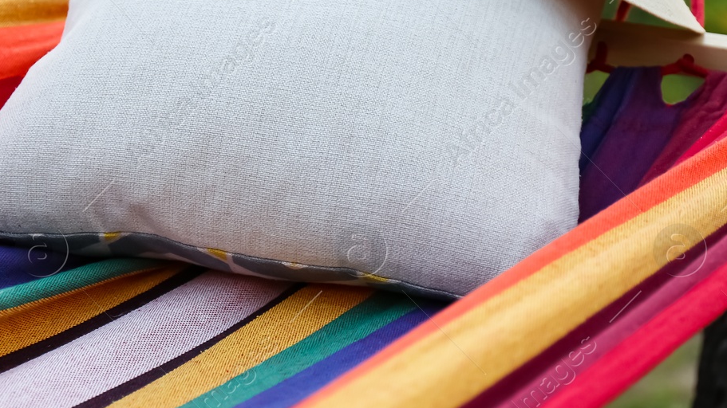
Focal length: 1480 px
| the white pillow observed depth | 94.5 cm |
